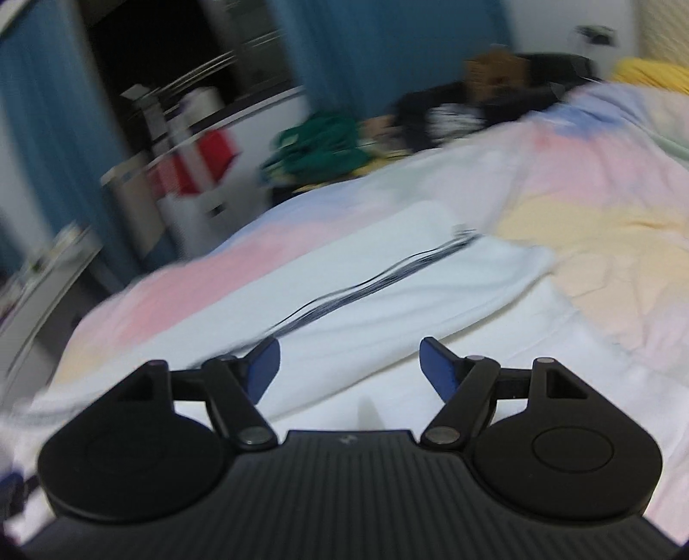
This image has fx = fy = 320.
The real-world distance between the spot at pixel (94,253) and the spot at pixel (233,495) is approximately 210.2 centimetres.
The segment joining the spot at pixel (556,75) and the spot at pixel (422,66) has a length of 69.8 centimetres.
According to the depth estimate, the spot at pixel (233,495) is 4.1 centimetres from the camera.
